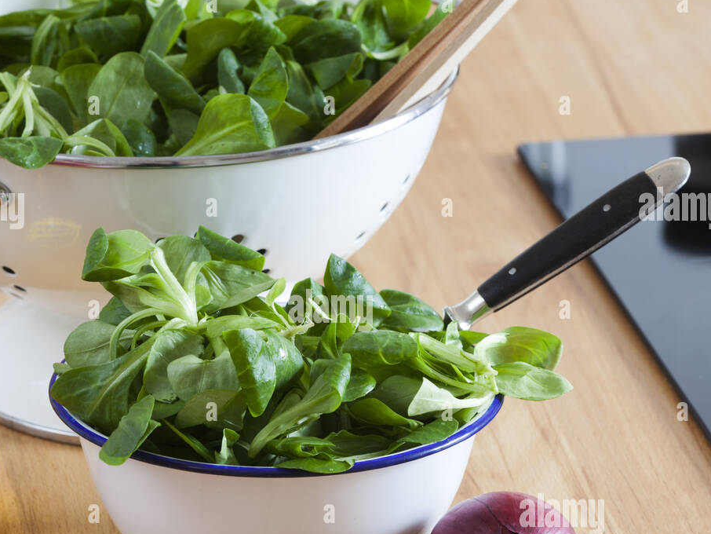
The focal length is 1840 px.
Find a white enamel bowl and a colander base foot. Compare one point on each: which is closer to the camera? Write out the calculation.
White enamel bowl: at (278, 522), depth ≈ 69.9 cm
Colander base foot: at (24, 367), depth ≈ 89.7 cm
Depths: 69.9 < 89.7
Closer to the camera: white enamel bowl
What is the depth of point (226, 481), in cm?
68.7
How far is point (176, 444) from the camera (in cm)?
71.1
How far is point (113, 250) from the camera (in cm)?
74.2
